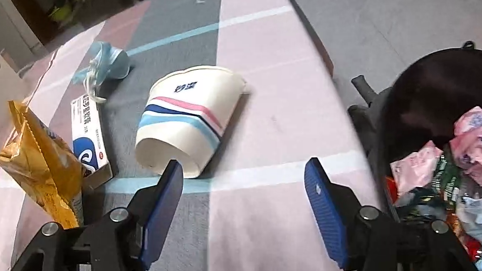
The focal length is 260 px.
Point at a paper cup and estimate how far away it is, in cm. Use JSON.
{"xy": [191, 104], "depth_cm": 18.6}
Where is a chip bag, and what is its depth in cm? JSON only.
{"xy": [36, 156], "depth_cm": 14.2}
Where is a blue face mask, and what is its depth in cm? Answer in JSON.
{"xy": [109, 62], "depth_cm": 28.6}
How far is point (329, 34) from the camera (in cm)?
89.8
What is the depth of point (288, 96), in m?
0.214
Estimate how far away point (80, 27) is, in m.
2.000
